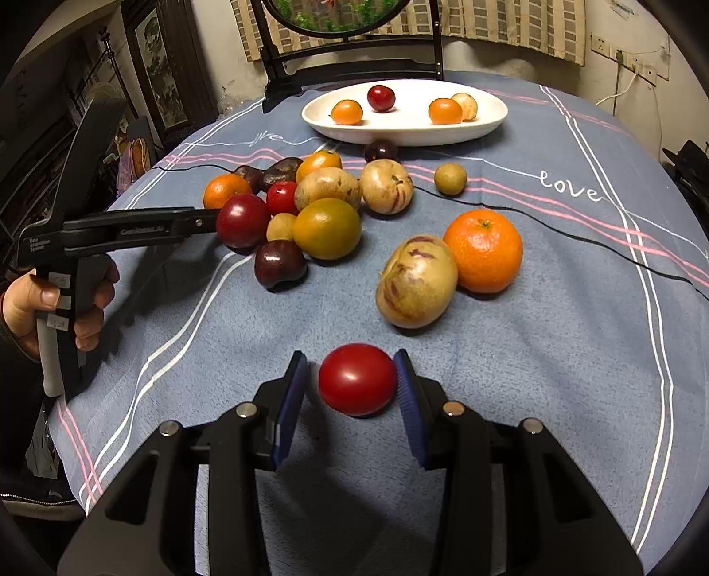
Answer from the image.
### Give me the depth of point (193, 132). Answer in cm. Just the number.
124.7

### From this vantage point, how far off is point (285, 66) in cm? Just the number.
97.7

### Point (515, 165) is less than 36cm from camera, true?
yes

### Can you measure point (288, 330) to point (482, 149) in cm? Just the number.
25.1

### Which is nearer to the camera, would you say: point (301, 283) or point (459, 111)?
point (301, 283)

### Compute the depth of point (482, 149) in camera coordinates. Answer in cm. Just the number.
23.0

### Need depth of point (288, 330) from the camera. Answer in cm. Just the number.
14.8

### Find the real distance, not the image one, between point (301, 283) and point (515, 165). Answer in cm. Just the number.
22.5

